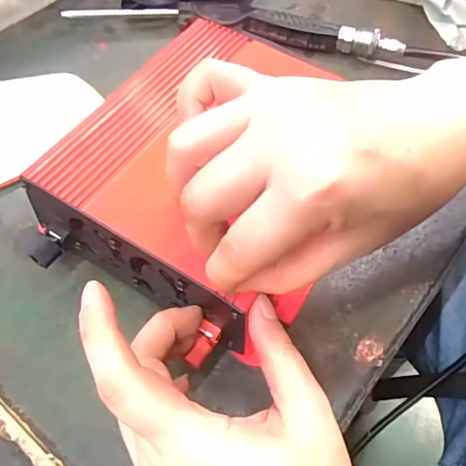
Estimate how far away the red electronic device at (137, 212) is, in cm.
29.0
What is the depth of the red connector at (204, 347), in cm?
25.6
